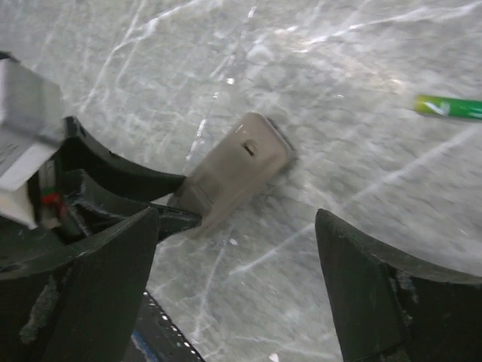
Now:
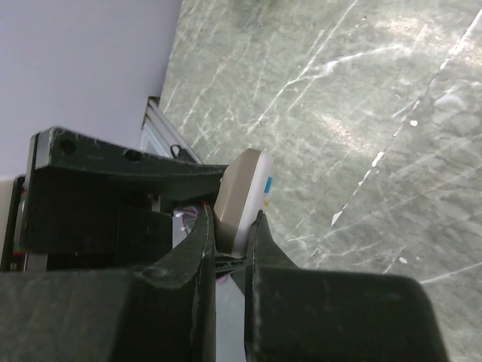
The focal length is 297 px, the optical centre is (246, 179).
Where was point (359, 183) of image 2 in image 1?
[187, 157]
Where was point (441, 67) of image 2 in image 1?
[249, 15]
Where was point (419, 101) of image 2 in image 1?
[233, 55]
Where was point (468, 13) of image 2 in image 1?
out of view
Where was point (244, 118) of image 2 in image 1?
[75, 96]
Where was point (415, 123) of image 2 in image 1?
[231, 81]
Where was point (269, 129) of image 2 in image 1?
[100, 106]
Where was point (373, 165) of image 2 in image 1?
[198, 135]
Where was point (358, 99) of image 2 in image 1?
[180, 59]
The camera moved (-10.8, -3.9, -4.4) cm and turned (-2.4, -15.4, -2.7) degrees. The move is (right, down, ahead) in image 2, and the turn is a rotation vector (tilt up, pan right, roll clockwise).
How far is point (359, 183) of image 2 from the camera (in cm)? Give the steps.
Same point in image 1: (187, 157)
Lens distortion: small
Corrected for the turn = (187, 157) rotated by (2.4, 15.4, 2.7) degrees = (269, 144)
Shift in x = 269 - 359 = -90 px
Pixels from centre = 269 - 246 = 23 px
Depth = (focal length * move right - pixels from centre * move ahead) / shift = (297 * (-10.8) - 23 * (-4.4)) / (-90) = (-3207.6 - (-101.2)) / (-90) = -3106.4 / (-90) = 34.5 cm
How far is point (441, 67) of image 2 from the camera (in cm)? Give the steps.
Same point in image 1: (249, 15)
Lens distortion: small
Corrected for the turn = (249, 15) rotated by (2.4, 15.4, 2.7) degrees = (341, -7)
Shift in x = 341 - 441 = -100 px
Pixels from centre = 341 - 246 = 95 px
Depth = (focal length * move right - pixels from centre * move ahead) / shift = (297 * (-10.8) - 95 * (-4.4)) / (-100) = (-3207.6 - (-418)) / (-100) = -2789.6 / (-100) = 27.9 cm
